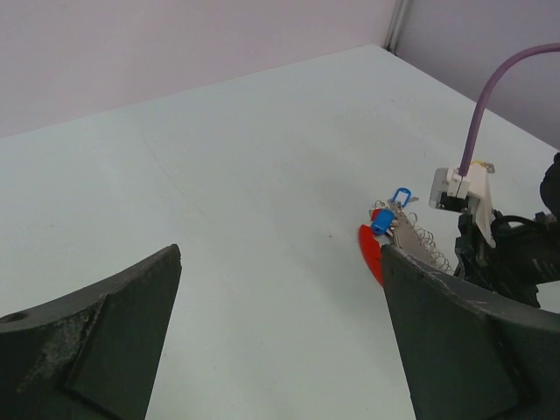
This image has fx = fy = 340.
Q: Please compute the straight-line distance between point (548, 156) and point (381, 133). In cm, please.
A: 32.3 cm
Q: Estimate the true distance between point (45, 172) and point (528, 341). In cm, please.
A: 61.7 cm
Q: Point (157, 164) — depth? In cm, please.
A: 54.7 cm
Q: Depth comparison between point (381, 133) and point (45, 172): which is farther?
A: Point (381, 133)
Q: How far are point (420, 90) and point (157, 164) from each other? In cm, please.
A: 60.2 cm
